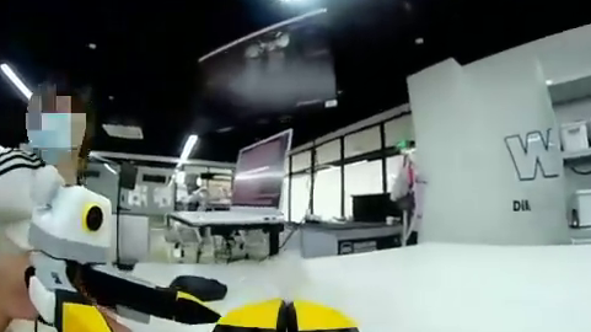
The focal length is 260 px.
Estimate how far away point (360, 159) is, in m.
4.50
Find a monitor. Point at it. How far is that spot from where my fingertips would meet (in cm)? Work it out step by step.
Where the fingertips would meet: pixel (302, 286), depth ≈ 12.8 cm
Monitor: pixel (262, 170), depth ≈ 81.9 cm
Ahead = object depth − fingertip depth = 81.9 − 12.8 = 69.1 cm
Right of the fingertips ≈ -7.0 cm
Down from the fingertips ≈ -8.9 cm
Total distance = √(ahead² + right² + down²) = √(69.1² + (-7.0)² + (-8.9)²) = 70.0 cm
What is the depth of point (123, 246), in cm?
310.4
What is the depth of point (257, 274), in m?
0.57
